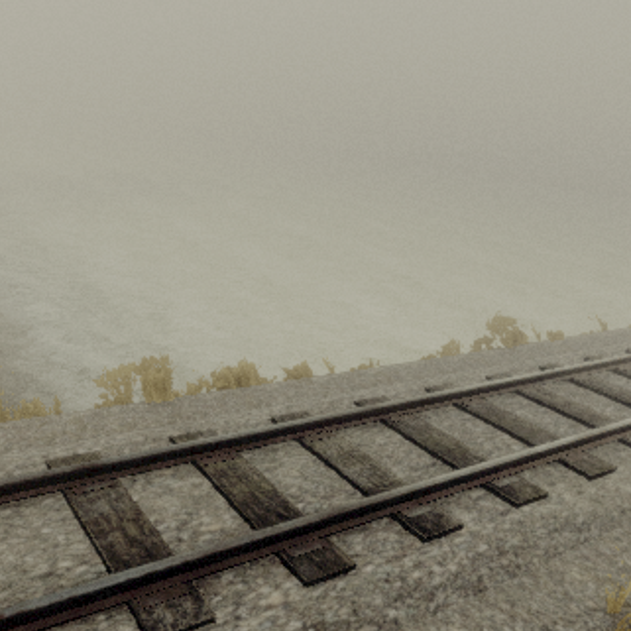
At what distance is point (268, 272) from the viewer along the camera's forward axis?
19624mm

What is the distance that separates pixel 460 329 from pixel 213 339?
743 centimetres

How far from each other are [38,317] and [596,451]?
9901 millimetres

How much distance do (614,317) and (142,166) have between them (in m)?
32.9

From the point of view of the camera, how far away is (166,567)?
477cm

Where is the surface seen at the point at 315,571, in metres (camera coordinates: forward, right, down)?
(5.35, -0.03, 2.13)

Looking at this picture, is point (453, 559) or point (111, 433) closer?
point (453, 559)

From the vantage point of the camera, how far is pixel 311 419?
7.60m

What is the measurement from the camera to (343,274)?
2127 centimetres

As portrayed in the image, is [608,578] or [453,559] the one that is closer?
[453,559]

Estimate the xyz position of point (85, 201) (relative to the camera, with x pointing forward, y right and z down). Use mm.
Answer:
(25984, -10022, -4973)

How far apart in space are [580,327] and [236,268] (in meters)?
10.3

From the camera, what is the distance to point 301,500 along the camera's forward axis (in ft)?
21.0

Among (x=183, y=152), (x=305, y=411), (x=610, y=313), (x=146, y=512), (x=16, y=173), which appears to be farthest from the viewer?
(x=183, y=152)

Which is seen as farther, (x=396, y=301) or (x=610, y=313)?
(x=610, y=313)

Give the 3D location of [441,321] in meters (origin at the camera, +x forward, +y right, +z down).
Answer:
(17.89, 3.29, 0.13)

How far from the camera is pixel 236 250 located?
21.9 meters

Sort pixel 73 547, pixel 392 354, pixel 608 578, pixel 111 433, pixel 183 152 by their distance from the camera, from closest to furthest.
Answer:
pixel 73 547 → pixel 608 578 → pixel 111 433 → pixel 392 354 → pixel 183 152

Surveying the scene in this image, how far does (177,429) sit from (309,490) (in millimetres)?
1765
